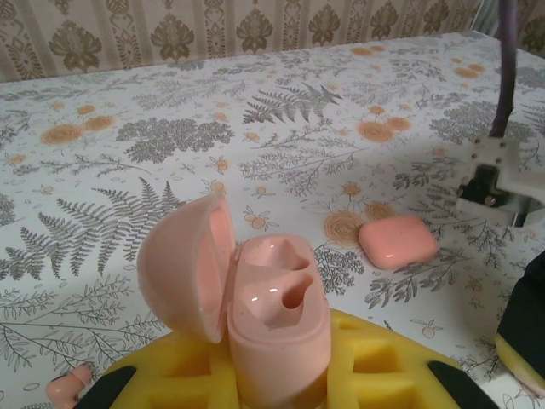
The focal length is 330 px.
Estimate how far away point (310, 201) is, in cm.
31.8
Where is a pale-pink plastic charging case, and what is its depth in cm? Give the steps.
Pixel: (260, 290)
Opposite edges: (167, 215), (325, 371)
Size in pixels = √((325 - 167)² + (371 - 215)²) = 222 px
Actual size ≈ 4.5 cm
Depth = focal length × actual size / size in pixels = 330 × 4.5 / 222 = 6.7 cm
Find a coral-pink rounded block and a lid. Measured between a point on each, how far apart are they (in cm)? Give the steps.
Coral-pink rounded block: at (396, 242), depth ≈ 26.3 cm
Lid: at (186, 251), depth ≈ 5.9 cm
Gap across the image ≈ 11.4 cm
Depth gap = 26.3 - 5.9 = 20.4 cm
Distance = √(gap across the image² + depth gap²) = √(11.4² + 20.4²) = 23.4 cm
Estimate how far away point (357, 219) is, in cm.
30.5
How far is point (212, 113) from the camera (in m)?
0.419
